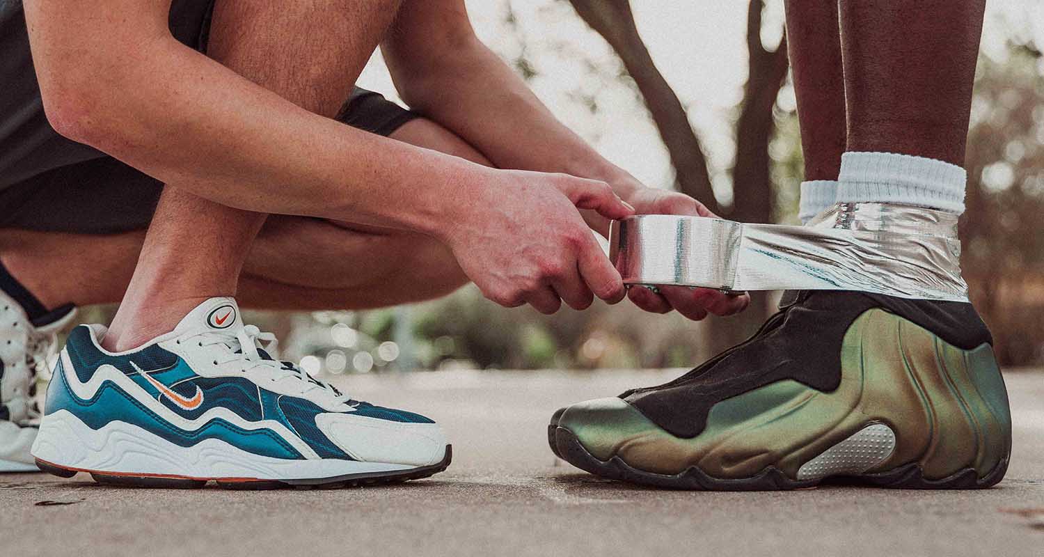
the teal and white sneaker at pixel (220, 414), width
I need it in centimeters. 13.2 cm
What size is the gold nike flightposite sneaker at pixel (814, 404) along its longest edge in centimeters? 31.2 cm
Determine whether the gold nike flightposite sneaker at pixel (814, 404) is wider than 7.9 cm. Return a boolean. true
